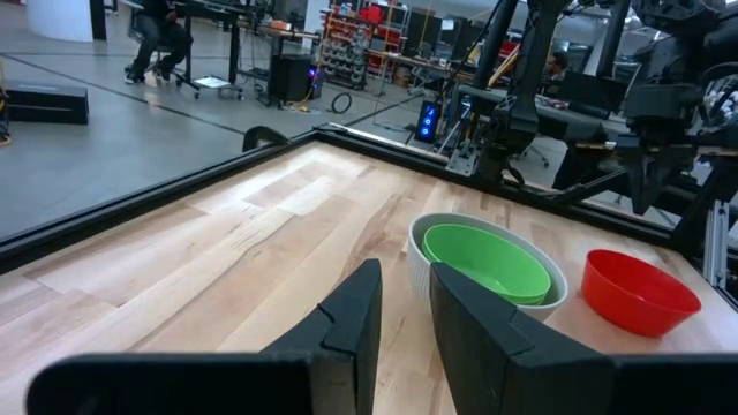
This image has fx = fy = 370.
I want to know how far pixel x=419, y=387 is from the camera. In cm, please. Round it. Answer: Close to 30 cm.
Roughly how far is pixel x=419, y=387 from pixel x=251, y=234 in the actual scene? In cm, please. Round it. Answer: Straight line: 27 cm.
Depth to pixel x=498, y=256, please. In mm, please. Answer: Maybe 409 mm.
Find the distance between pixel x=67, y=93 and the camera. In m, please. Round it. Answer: Maybe 2.56 m.
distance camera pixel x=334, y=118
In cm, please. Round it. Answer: It's roughly 376 cm from the lens.
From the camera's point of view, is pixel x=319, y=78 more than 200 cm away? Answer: yes
